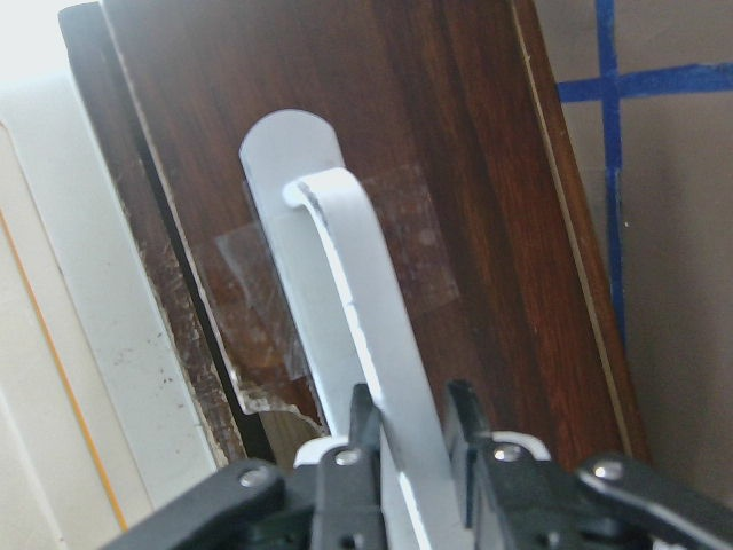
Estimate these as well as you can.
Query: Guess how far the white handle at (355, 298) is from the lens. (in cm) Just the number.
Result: 13.6
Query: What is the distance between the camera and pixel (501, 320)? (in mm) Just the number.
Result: 255
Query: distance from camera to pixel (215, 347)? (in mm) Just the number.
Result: 213
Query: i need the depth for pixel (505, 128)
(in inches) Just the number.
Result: 10.0
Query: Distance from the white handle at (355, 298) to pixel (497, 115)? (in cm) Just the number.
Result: 15.4
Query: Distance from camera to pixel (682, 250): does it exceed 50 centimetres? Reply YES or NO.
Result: NO
